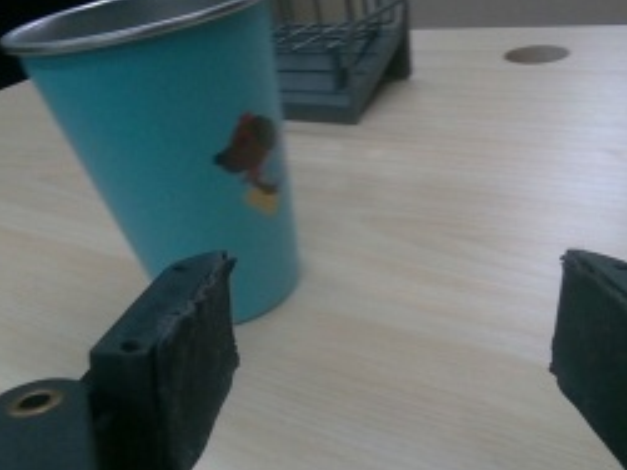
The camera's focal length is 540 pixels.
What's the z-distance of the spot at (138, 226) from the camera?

0.186 m

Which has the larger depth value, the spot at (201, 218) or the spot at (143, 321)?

The spot at (201, 218)

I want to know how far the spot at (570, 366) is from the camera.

0.090 m

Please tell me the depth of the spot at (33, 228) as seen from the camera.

0.319 m

